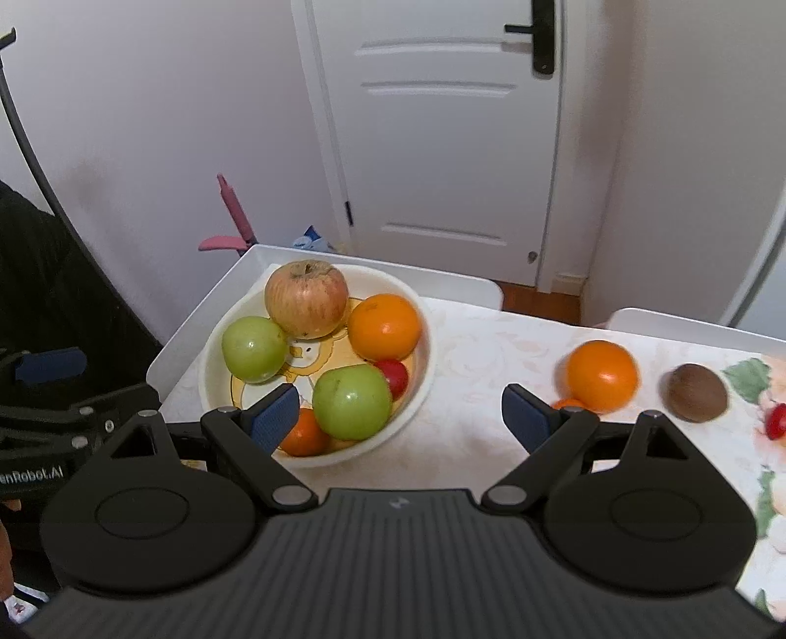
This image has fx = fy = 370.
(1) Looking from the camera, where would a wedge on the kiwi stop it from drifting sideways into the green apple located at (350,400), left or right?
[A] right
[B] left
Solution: [B] left
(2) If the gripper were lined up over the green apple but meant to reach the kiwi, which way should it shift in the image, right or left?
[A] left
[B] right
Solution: [B] right
